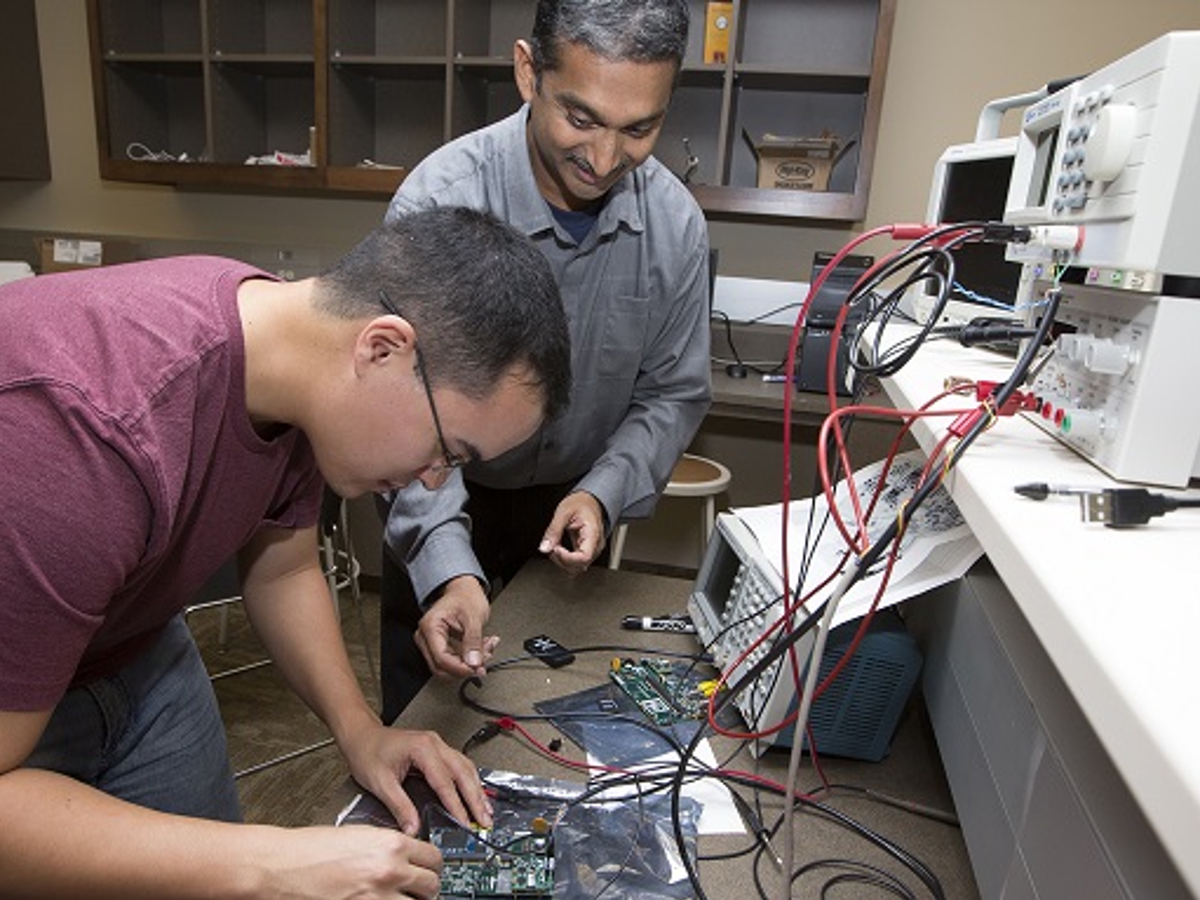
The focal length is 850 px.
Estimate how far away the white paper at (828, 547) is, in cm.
92.3
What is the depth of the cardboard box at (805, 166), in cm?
257.6
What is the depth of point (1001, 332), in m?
0.815
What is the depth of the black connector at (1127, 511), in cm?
54.6
